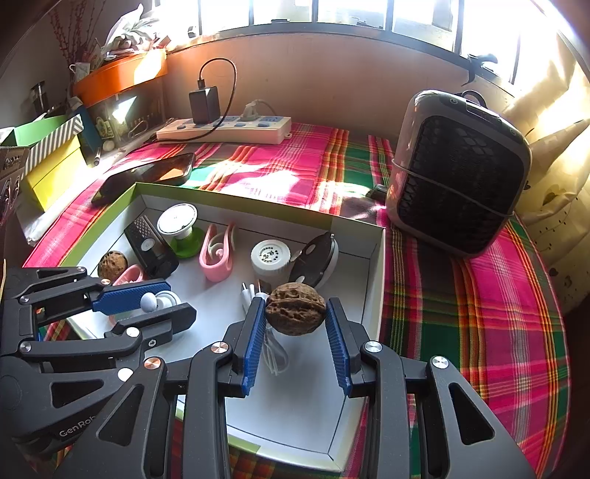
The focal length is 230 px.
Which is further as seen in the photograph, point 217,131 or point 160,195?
point 217,131

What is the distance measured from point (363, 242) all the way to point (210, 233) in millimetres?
113

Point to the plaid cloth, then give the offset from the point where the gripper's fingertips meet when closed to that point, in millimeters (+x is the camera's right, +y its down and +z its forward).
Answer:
[479, 295], offset (165, 6, 20)

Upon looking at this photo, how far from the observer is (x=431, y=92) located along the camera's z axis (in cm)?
11.6

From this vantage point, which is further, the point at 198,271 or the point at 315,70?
the point at 315,70

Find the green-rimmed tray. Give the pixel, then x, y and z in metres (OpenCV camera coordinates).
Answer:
(236, 199), at (-0.043, -0.036, 0.167)

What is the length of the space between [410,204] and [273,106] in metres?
0.39

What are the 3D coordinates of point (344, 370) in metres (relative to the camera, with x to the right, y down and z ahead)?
(0.018, 0.044, 0.071)

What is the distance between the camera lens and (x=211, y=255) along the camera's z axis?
0.16 metres

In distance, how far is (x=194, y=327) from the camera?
13.3 cm

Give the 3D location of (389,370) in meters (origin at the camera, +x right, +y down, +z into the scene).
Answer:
(0.033, 0.042, 0.064)

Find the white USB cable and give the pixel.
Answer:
(271,350)

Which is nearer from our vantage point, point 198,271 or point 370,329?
point 370,329

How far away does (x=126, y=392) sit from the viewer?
47 mm

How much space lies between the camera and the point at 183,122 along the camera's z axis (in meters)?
0.36

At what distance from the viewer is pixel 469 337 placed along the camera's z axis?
125 mm

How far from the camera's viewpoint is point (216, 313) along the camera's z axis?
141 millimetres

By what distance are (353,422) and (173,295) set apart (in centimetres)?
12.7

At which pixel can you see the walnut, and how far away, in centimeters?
[296,308], 10.7 centimeters

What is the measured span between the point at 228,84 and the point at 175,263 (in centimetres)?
45.4

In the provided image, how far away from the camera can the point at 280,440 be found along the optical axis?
89 mm
